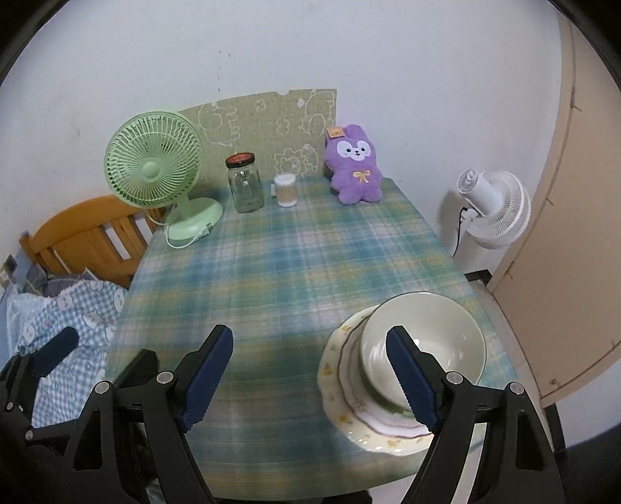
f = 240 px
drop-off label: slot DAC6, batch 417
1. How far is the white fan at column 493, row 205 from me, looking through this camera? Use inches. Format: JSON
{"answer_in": 23.0}
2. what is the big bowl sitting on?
a stack of plates
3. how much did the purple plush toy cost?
i can't tell its price from the photo.
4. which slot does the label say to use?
the label says slot DAC6.
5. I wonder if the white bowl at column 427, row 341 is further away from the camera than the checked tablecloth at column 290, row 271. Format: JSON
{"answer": false}
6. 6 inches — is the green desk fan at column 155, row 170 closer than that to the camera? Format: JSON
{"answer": false}
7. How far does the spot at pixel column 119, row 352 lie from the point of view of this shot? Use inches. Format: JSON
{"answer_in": 12.5}
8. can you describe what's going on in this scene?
a table with a plaid cloth holds a green fan, a glass jar, a small white container, a purple plush toy and a bowl stacked on plates. a white fan is off to the right near a door, and there's a wooden headboard with checked bedding on the left. black gripper parts show at the bottom of the view.
